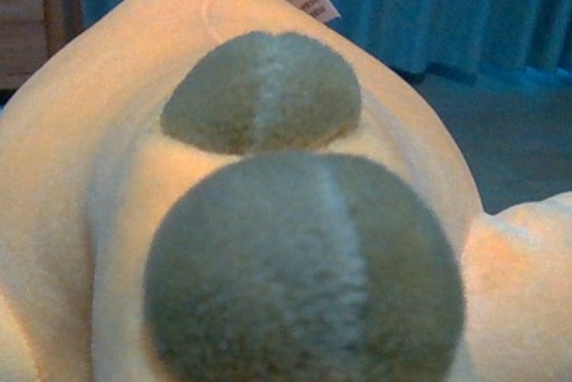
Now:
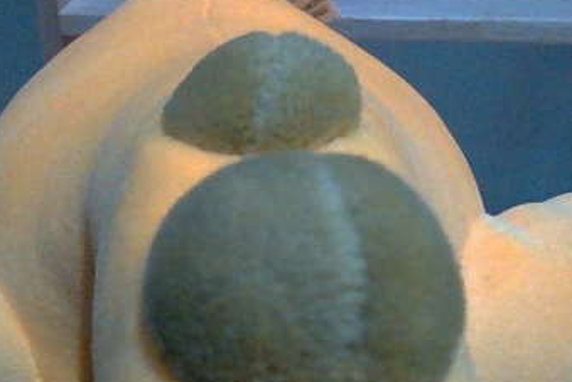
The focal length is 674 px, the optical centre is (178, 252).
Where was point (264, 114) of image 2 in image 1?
moved
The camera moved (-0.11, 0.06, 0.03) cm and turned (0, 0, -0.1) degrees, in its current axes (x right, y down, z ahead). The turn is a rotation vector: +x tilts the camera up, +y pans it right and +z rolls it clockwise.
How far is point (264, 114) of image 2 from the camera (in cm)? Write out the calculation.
In image 1: it moved, so can't triangulate
Depth by eye: about 6.2 cm
